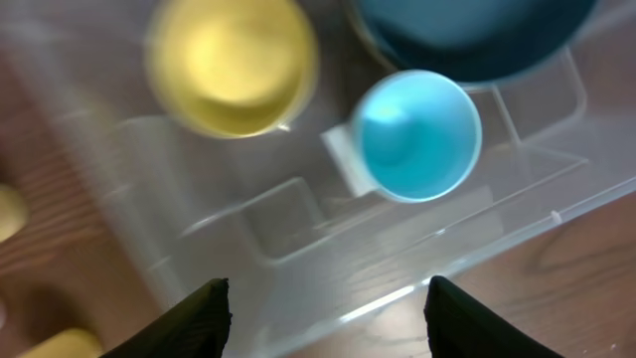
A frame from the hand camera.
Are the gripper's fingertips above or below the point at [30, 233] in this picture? Below
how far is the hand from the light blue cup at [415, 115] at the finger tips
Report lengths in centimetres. 20.4 centimetres
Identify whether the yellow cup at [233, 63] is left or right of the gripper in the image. Left
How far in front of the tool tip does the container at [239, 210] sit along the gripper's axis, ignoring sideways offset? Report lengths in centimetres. 21.0 centimetres
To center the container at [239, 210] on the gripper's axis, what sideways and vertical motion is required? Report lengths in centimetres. Left 8.1 centimetres, then down 10.0 centimetres
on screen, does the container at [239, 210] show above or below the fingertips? Above
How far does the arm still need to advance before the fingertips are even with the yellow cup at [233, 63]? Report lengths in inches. 9.1 inches
